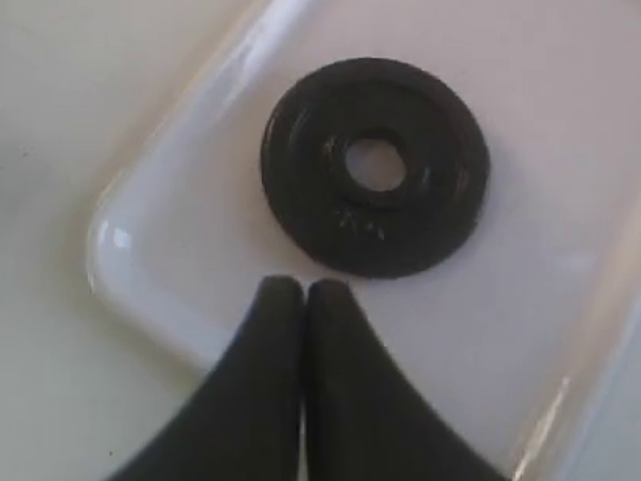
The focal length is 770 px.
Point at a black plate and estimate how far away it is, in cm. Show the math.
Location: (376, 166)
Endpoints: (263, 137), (483, 197)
Size in the image = sqrt((483 - 263)^2 + (197 - 137)^2) = 228 px
True size: about 9.1 cm
Distance from the camera = focal length * true size / size in the image = 770 * 9.1 / 228 = 30.7 cm
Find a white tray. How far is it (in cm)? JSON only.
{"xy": [588, 86], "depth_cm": 34.2}
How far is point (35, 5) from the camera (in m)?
0.344
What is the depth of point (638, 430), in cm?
28.5
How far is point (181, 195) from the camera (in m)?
0.307
